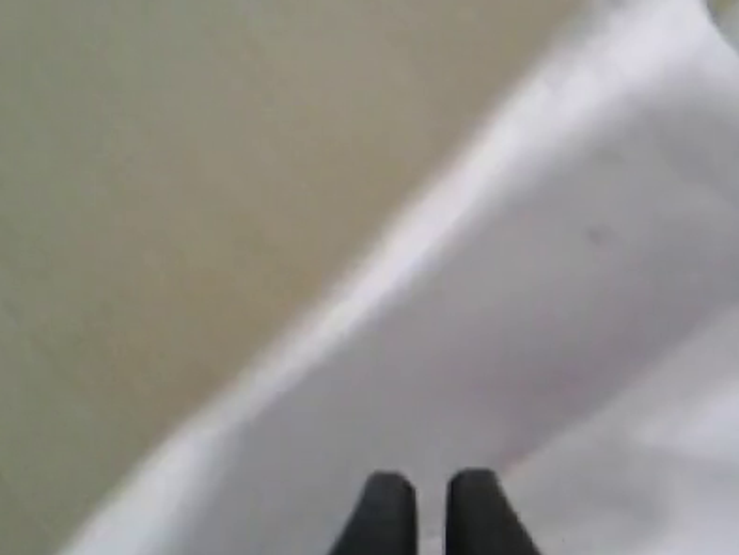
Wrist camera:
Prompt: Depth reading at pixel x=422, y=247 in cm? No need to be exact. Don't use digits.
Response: twenty-one centimetres

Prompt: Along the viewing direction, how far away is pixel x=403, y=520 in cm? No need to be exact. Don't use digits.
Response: ten centimetres

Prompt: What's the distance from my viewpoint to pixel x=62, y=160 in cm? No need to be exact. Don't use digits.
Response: twenty-two centimetres

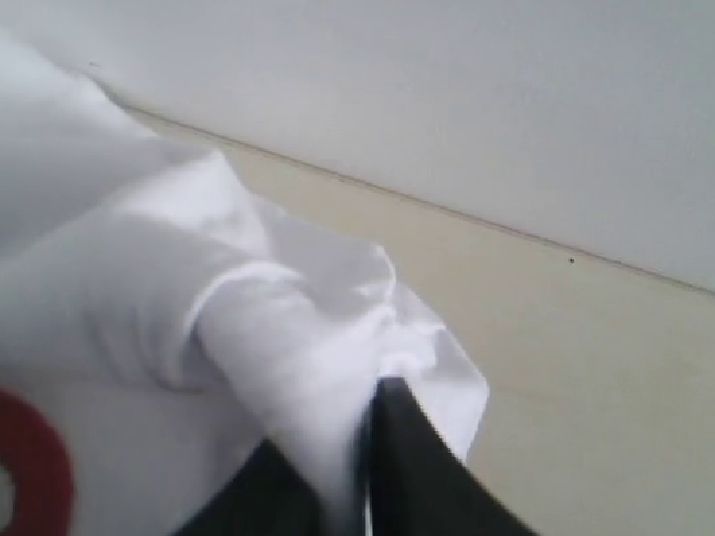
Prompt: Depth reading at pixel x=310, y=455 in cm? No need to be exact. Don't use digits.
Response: nine centimetres

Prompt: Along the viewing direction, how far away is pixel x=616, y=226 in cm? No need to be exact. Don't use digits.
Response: twenty centimetres

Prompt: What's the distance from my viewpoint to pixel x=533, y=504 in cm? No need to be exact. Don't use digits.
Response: nineteen centimetres

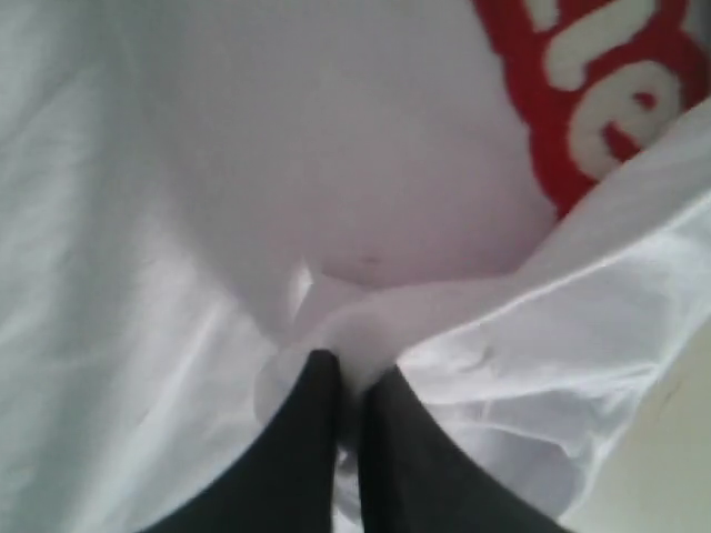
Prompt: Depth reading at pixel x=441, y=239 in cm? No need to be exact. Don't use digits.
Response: eighteen centimetres

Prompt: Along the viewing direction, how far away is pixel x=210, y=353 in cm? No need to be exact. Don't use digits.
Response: seventeen centimetres

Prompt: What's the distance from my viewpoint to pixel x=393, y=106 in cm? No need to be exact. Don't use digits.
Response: sixteen centimetres

